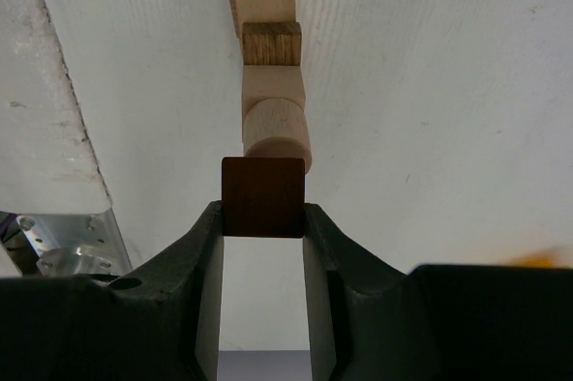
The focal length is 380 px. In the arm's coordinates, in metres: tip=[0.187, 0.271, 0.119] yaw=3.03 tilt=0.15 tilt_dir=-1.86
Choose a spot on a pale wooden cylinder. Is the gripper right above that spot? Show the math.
Pale wooden cylinder: at (279, 131)
Spot straight below the gripper: (267, 200)
Error right in the image ≈ 0.005 m
Error up in the image ≈ 0.017 m
Image right, in the arm's axes = (cos(yaw), sin(yaw)) = (cos(3.03), sin(3.03)) = (-0.994, 0.111)
Image up, in the arm's axes = (-sin(yaw), cos(yaw)) = (-0.111, -0.994)
Move = error right × image right + error up × image up = 0.005 × (-0.994, 0.111) + 0.017 × (-0.111, -0.994) = (-0.007, -0.016) m
New position = tip + move = (0.187, 0.271) + (-0.007, -0.016) = (0.180, 0.255) m
Length of the move = √((-0.007)² + (-0.016)²) = 0.017 m
Lined up (within 0.02 m)? 0.017 < 0.02, so yes
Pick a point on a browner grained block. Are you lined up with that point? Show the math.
Browner grained block: at (271, 43)
Spot straight below the gripper: (267, 200)
Error right in the image ≈ 0.004 m
Error up in the image ≈ 0.029 m
Image right, in the arm's axes = (cos(yaw), sin(yaw)) = (cos(3.03), sin(3.03)) = (-0.994, 0.111)
Image up, in the arm's axes = (-sin(yaw), cos(yaw)) = (-0.111, -0.994)
Move = error right × image right + error up × image up = 0.004 × (-0.994, 0.111) + 0.029 × (-0.111, -0.994) = (-0.007, -0.028) m
New position = tip + move = (0.187, 0.271) + (-0.007, -0.028) = (0.180, 0.243) m
Length of the move = √((-0.007)² + (-0.028)²) = 0.029 m
Lined up (within 0.02 m)? 0.029 ≥ 0.02, so no
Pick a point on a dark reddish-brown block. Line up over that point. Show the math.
Dark reddish-brown block: at (263, 196)
Spot straight below the gripper: (267, 200)
Error right in the image ≈ -0.001 m
Error up in the image ≈ 0.013 m
Image right, in the arm's axes = (cos(yaw), sin(yaw)) = (cos(3.03), sin(3.03)) = (-0.994, 0.111)
Image up, in the arm's axes = (-sin(yaw), cos(yaw)) = (-0.111, -0.994)
Move = error right × image right + error up × image up = -0.001 × (-0.994, 0.111) + 0.013 × (-0.111, -0.994) = (0.000, -0.013) m
New position = tip + move = (0.187, 0.271) + (0.000, -0.013) = (0.187, 0.258) m
Length of the move = √(0.000² + (-0.013)²) = 0.013 m
Lined up before the move (within 0.02 m)? 0.013 < 0.02, so yes
